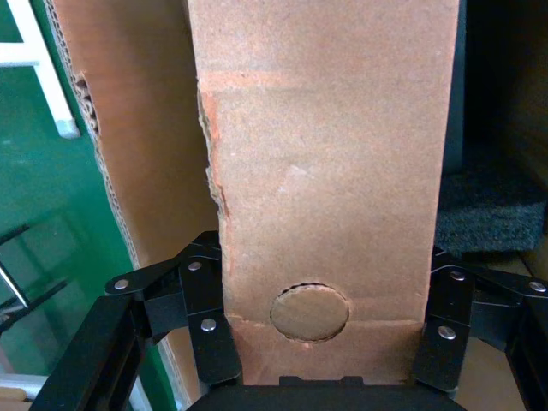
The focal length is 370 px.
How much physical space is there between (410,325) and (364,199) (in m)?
0.038

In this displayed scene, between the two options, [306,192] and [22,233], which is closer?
[306,192]

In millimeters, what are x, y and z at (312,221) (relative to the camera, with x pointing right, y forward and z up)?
(10, 93, -4)

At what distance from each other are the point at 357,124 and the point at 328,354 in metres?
0.062

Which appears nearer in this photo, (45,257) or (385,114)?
(385,114)

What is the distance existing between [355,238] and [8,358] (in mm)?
1236

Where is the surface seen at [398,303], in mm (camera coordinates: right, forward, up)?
(33, 98, -26)

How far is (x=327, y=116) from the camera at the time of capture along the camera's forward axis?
0.279 ft

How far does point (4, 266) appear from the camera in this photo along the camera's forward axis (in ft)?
2.929

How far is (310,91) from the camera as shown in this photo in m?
0.084

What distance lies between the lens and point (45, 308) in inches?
37.97

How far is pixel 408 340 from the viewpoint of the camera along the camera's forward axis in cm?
10.1

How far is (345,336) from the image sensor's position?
0.332 ft

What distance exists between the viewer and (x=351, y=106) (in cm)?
8.4

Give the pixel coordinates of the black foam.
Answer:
[489,214]

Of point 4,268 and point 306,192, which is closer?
point 306,192

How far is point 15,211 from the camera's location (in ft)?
2.749

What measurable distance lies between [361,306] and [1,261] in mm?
1052
